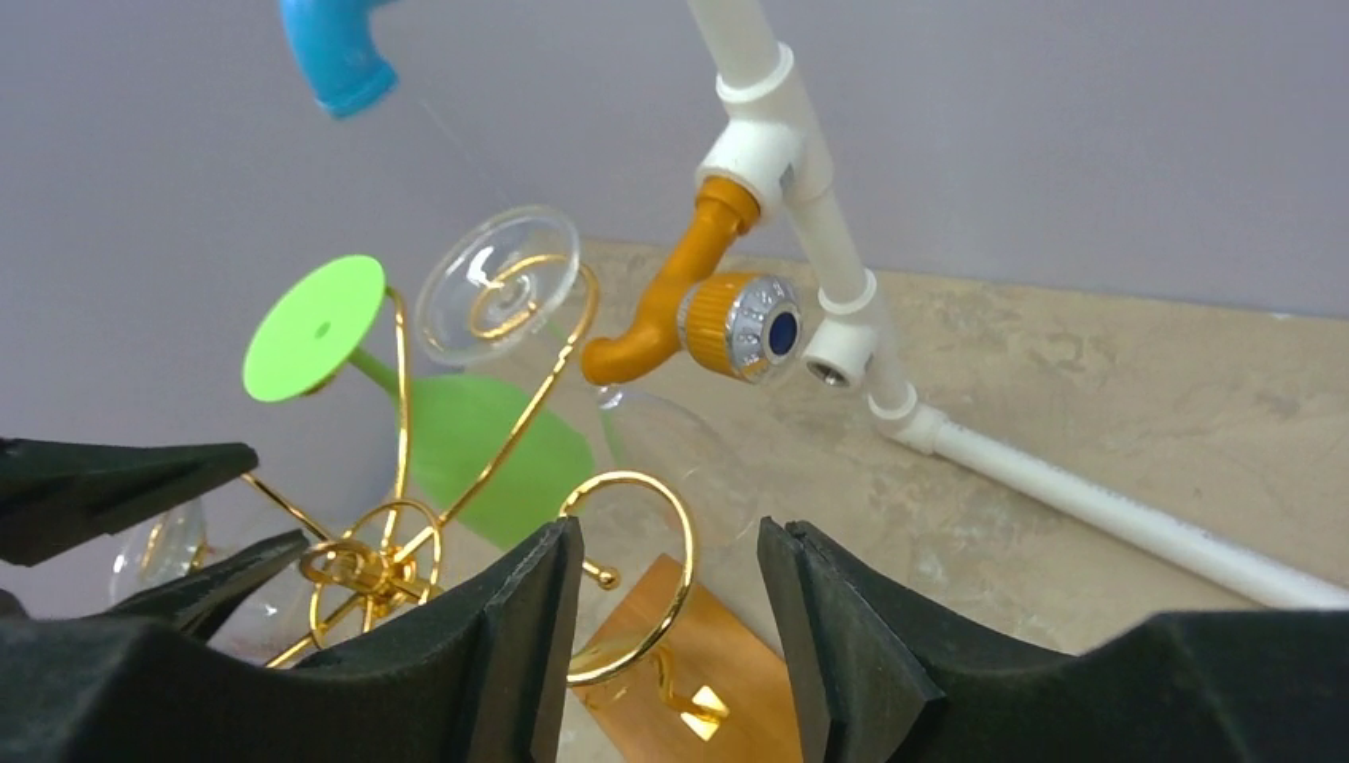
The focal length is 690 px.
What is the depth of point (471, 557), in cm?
62.8
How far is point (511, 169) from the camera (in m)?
0.74
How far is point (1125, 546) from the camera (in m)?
0.43
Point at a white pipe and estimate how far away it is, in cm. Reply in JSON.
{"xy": [1267, 580], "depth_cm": 36.8}
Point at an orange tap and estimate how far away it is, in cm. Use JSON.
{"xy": [621, 358], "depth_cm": 27.3}
